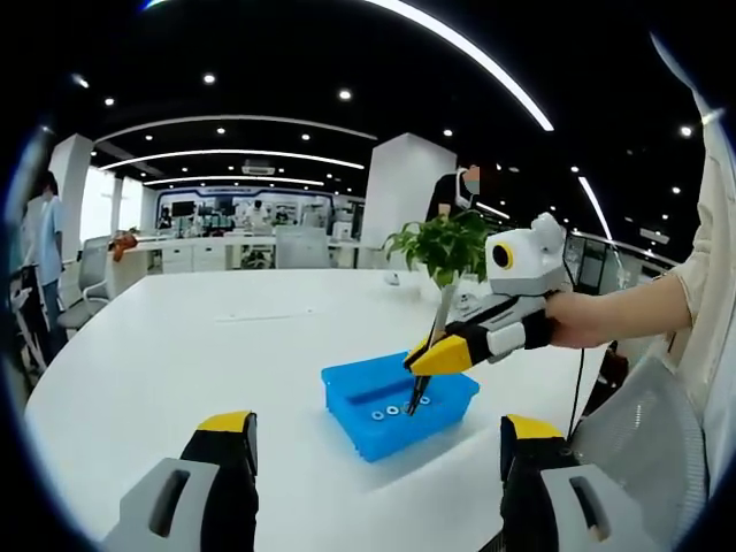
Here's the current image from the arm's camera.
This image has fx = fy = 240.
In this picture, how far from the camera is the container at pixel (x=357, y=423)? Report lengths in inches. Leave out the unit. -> 8.1
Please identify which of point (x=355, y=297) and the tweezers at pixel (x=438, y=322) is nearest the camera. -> tweezers at pixel (x=438, y=322)
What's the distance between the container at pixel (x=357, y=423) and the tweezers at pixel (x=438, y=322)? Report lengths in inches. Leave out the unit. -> 4.7
